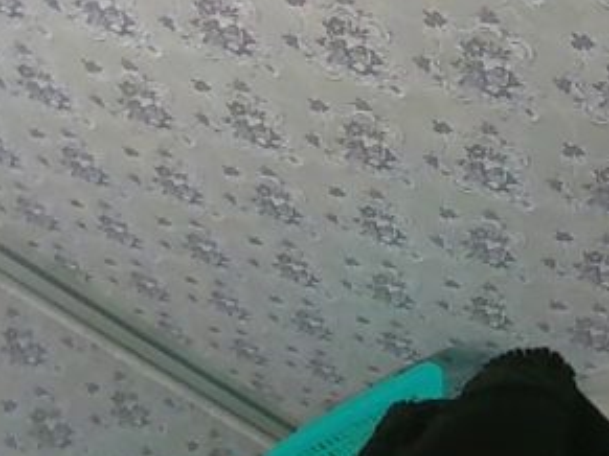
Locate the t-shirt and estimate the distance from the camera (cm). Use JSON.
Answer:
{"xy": [509, 448], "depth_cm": 7.7}

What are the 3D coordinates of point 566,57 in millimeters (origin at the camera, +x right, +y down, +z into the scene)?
(154, -100, 469)

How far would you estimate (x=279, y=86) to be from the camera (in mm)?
562

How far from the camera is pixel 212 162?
0.649 metres

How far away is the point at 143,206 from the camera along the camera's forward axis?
72.6cm

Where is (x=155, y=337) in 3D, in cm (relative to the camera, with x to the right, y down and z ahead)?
(-16.0, 11.9, 90.2)

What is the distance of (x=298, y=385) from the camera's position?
0.902m

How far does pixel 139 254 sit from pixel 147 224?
5.4 centimetres

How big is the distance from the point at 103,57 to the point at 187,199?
150 millimetres

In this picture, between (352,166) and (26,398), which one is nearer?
(352,166)

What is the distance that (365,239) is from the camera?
0.664 m

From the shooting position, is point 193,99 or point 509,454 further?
point 193,99

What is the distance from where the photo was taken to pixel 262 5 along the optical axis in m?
0.512

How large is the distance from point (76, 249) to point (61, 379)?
14.0 centimetres

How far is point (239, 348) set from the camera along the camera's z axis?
0.879 m

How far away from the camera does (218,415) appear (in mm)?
943

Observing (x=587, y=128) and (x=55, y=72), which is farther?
(x=55, y=72)

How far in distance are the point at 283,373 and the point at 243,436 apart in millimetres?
115
